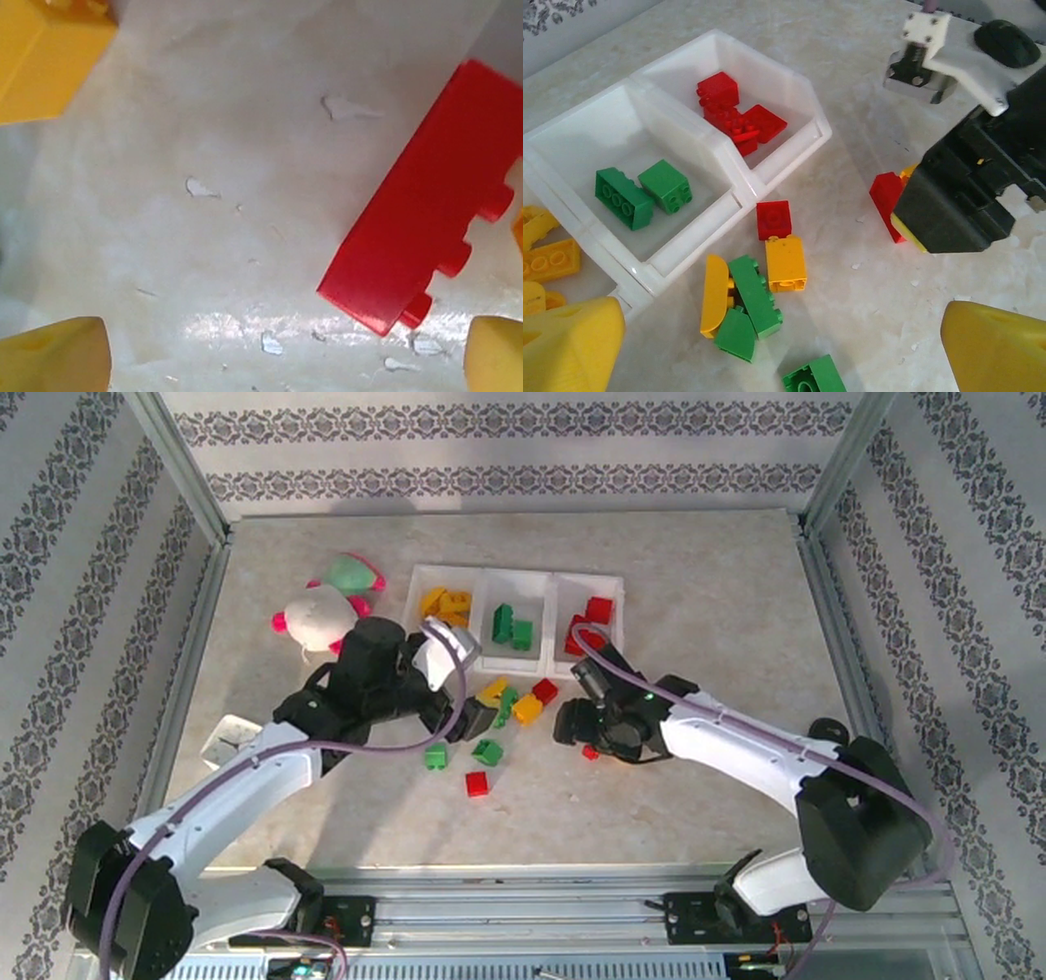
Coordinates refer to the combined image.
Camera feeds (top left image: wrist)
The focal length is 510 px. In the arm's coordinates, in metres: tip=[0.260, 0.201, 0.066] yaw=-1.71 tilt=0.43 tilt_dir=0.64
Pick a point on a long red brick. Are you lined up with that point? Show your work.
Long red brick: at (441, 202)
Going straight down, the gripper lands at: (325, 282)
Offset right in the image ≈ 0.025 m
Offset up in the image ≈ 0.021 m
Image right, in the arm's axes = (cos(yaw), sin(yaw)) = (cos(-1.71), sin(-1.71)) = (-0.139, -0.990)
Image up, in the arm's axes = (-sin(yaw), cos(yaw)) = (0.990, -0.139)
Move = offset right * image right + offset up * image up = 0.025 * (-0.139, -0.990) + 0.021 * (0.990, -0.139) = (0.017, -0.028) m
Target = tip + move = (0.260, 0.201) + (0.017, -0.028) = (0.277, 0.173) m
Distance to move = sqrt(0.017^2 + (-0.028)^2) = 0.033 m
Lined up (within 0.02 m)? 0.033 >= 0.02, so no
